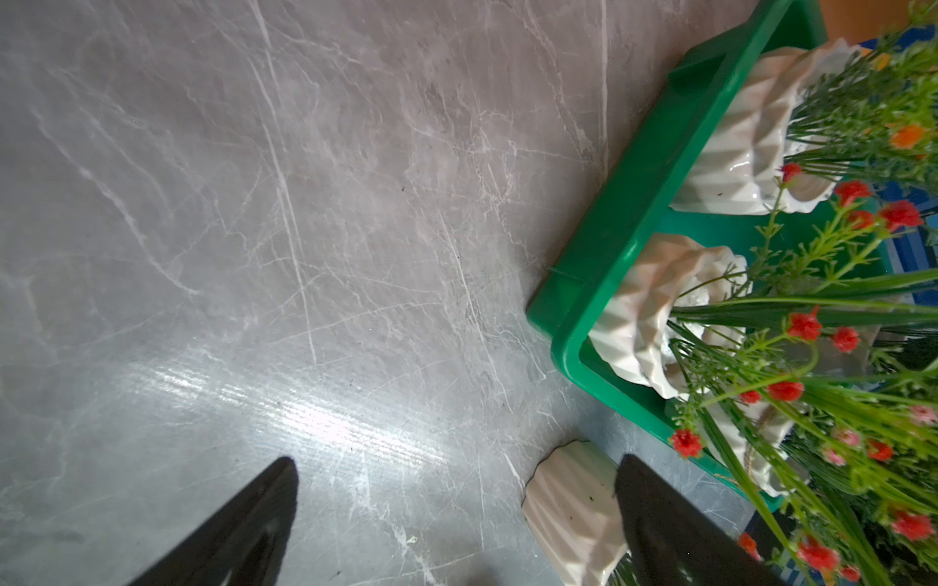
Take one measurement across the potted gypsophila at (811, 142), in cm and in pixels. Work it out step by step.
Real size ≈ 8.5 cm
Opposite edges: (794, 48), (822, 199)
Apparent size = √((822 - 794)² + (199 - 48)²) = 154 px
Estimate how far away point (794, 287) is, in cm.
14.5
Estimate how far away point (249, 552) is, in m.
0.073
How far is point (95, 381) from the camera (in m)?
0.155
